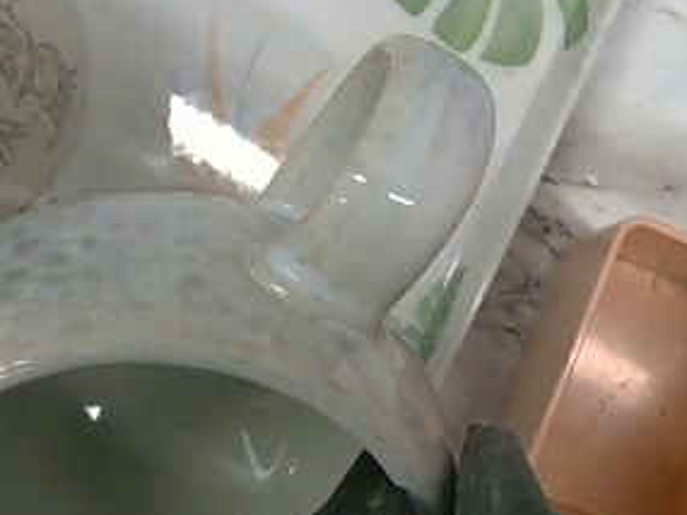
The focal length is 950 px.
> Which is at a greater distance from the camera, the cream-white ceramic mug located at (73,441) or pixel (242,251)?
The cream-white ceramic mug located at (73,441) sits farther back.
> Which is at a greater distance from the camera, pixel (370,263) or pixel (659,46)?
Pixel (659,46) sits farther back.
> Which is at a greater distance from the camera, pixel (529,448) or pixel (165,294)?
Pixel (529,448) sits farther back.
> What's the distance to pixel (114,427) from the camera position?
16.7 centimetres, roughly.
